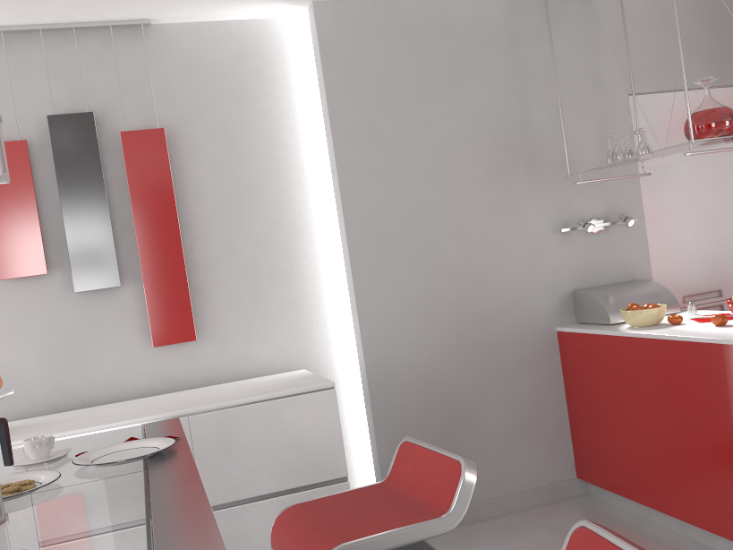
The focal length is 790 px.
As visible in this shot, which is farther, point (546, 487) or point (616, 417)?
point (546, 487)

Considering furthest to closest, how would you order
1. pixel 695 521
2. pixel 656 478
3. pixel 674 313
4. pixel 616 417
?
pixel 674 313
pixel 616 417
pixel 656 478
pixel 695 521

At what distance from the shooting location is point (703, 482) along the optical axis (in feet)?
10.3

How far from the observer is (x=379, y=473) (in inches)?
150

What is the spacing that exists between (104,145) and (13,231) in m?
0.56

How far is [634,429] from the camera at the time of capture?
3531 millimetres

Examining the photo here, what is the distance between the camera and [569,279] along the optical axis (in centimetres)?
411

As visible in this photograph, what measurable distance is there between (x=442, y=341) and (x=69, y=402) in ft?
5.81

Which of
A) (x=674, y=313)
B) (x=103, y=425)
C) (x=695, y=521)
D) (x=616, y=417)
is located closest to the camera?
(x=103, y=425)

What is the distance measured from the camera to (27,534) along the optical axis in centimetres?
122

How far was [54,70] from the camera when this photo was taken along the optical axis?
3636 mm

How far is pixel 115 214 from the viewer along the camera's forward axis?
145 inches

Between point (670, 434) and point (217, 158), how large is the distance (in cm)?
239

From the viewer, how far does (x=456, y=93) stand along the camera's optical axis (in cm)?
396

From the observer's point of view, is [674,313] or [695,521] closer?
[695,521]

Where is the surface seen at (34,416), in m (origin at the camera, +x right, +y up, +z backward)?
(-1.50, -0.64, -3.57)

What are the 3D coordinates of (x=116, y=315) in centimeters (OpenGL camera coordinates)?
(-116, -19, -368)

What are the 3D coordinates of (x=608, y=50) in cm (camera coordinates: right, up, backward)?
(127, 118, -421)

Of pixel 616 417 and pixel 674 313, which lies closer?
pixel 616 417

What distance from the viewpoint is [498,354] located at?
3.98 metres

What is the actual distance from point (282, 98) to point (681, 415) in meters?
2.33

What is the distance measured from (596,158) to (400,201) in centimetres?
111

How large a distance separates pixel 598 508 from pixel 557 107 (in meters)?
2.03
